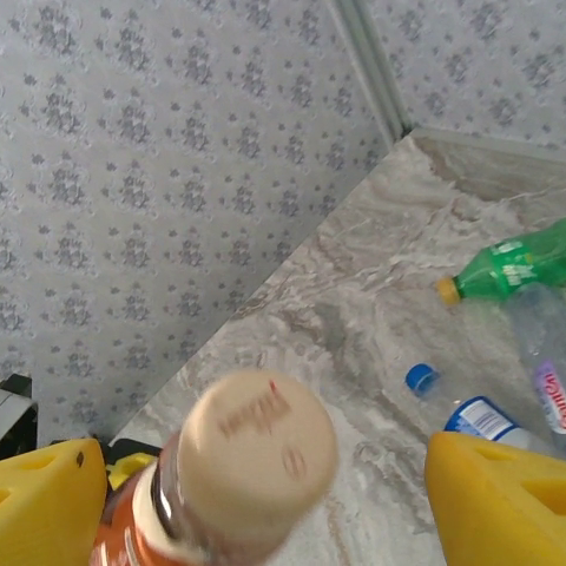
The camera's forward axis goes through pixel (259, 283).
Report the 3D vector pointing from the gripper's fingertips to the green bottle. Axes: x right, y down, z forward. Units: centimeters.
(26.4, -5.6, 35.5)
